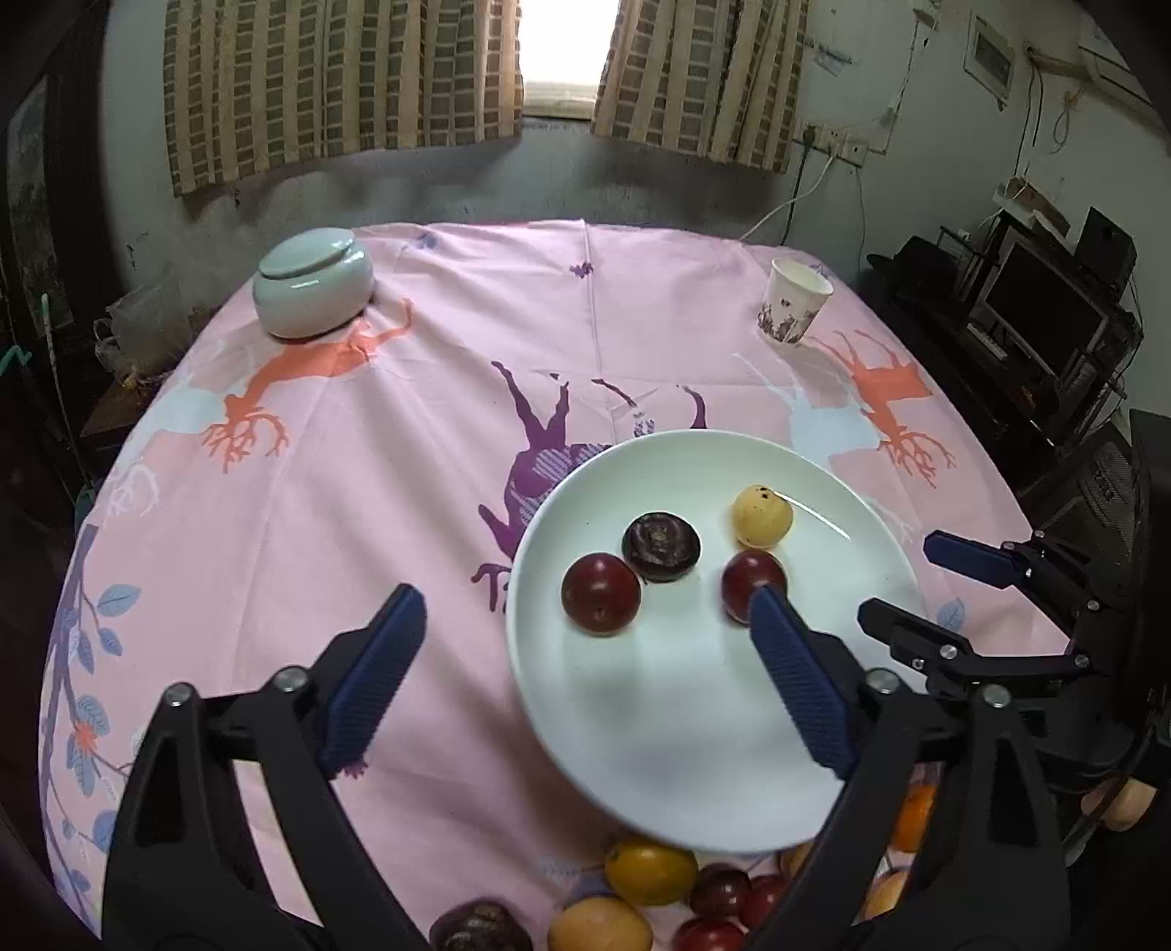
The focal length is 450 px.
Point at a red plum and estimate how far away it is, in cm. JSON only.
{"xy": [601, 591], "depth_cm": 20.7}
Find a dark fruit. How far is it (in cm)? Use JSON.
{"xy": [661, 546], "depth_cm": 24.1}
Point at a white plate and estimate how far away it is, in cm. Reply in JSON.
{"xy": [689, 732], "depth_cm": 19.4}
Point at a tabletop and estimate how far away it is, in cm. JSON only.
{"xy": [367, 440], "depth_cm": 30.2}
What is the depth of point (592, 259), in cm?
51.4
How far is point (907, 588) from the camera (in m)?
0.23
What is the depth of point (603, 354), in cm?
39.9
